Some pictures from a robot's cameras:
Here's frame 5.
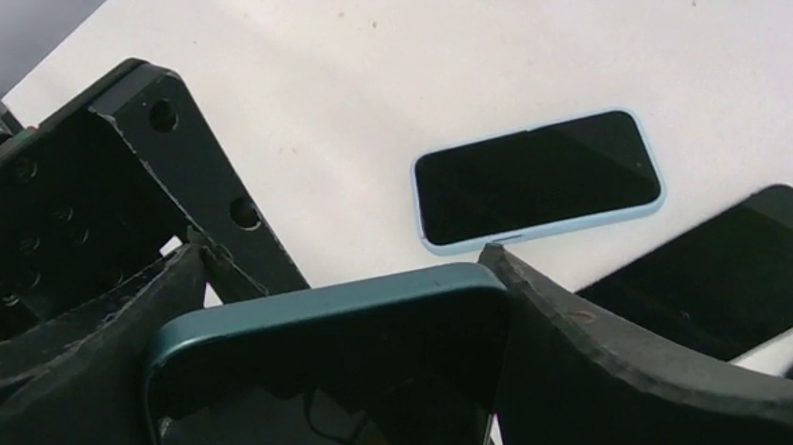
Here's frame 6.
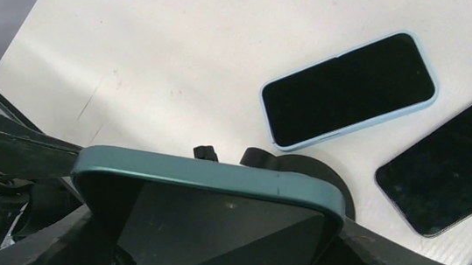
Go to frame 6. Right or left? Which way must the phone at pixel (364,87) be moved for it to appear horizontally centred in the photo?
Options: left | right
left

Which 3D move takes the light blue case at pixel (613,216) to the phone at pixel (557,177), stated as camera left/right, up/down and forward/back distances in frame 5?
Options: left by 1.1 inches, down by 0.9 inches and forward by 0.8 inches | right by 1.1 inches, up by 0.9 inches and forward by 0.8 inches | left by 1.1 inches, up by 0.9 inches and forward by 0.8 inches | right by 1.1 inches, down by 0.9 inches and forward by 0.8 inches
left by 1.1 inches, up by 0.9 inches and forward by 0.8 inches

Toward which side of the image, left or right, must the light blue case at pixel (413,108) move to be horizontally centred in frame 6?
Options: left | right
left

